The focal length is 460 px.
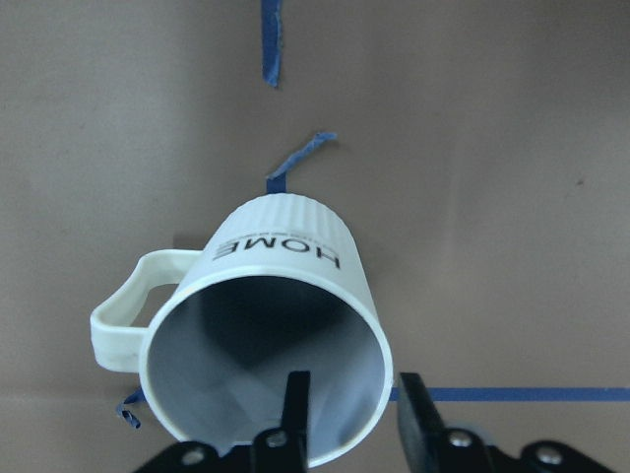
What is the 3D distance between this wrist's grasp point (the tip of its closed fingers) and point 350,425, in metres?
0.01

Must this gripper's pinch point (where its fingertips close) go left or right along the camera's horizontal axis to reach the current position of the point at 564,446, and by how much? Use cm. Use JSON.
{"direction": "right", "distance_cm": 4.5}

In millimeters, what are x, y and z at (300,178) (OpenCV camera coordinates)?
(-8, -30, 227)

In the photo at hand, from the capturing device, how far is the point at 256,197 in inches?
9.06

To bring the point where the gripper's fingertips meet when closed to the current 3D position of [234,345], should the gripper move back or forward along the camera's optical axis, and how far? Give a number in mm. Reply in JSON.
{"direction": "forward", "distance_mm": 60}

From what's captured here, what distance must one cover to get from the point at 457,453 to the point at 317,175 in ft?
0.49

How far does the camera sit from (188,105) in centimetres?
21.4

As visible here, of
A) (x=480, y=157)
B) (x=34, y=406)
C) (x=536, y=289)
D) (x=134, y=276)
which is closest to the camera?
(x=134, y=276)

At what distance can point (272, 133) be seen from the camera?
21.9cm

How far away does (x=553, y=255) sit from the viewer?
0.24m

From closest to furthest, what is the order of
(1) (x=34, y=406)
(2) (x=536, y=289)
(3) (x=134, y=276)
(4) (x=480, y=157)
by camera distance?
(3) (x=134, y=276) < (4) (x=480, y=157) < (2) (x=536, y=289) < (1) (x=34, y=406)

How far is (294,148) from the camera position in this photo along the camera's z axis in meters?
0.22

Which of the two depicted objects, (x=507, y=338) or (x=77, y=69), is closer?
(x=77, y=69)

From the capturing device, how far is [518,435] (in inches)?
11.30

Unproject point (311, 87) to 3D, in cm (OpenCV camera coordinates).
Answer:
(-0.3, -7.0, 21.2)

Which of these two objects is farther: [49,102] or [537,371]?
[537,371]

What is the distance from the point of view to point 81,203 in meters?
0.23

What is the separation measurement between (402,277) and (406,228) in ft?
0.09

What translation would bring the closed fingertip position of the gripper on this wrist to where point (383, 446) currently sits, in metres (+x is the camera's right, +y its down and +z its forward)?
(0.029, 0.075, 0.130)

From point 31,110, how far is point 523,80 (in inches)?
9.06

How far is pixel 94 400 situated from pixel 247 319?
0.385 ft

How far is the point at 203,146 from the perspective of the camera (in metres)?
0.22

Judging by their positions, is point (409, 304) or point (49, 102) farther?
point (409, 304)

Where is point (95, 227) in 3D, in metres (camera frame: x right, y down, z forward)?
(-0.115, -0.006, 0.236)

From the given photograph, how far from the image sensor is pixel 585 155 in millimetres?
223

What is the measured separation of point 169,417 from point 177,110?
0.444ft

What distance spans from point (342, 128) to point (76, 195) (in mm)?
137
